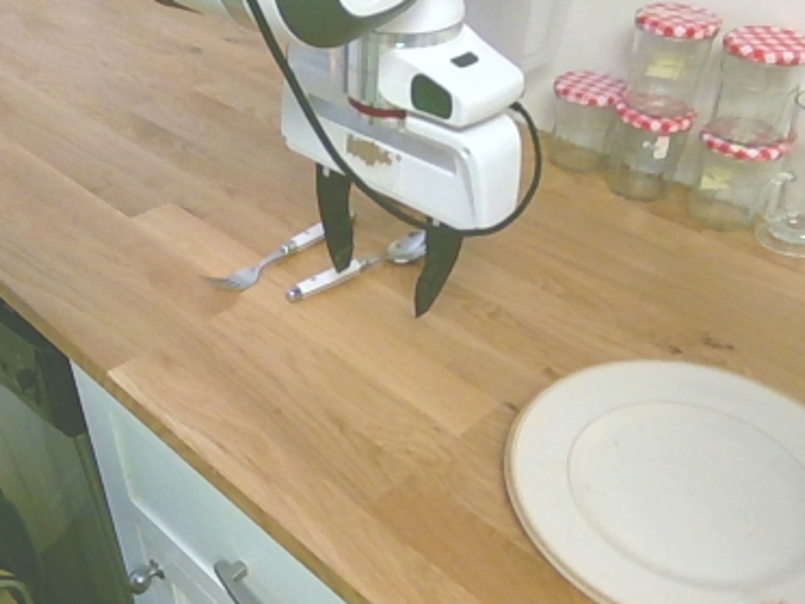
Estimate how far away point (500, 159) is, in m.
0.543
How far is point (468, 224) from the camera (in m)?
0.568
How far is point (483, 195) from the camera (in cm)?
54.5
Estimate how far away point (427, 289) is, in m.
0.636
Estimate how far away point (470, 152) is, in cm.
53.1
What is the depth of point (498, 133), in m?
0.539
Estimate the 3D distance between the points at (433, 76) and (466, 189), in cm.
7.6
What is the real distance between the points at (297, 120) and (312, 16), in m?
0.207
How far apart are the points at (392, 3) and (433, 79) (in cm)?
6.8
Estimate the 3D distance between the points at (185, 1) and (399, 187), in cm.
18.8
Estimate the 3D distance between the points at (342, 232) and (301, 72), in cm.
12.9
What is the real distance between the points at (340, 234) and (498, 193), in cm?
16.5
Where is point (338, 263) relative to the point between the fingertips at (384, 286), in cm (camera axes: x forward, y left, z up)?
1.0, 3.7, 2.0
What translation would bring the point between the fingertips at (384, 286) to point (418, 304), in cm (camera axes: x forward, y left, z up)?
-3.6, -2.6, -1.6
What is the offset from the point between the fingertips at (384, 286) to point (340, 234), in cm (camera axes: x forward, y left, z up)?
-0.7, 3.5, 4.1
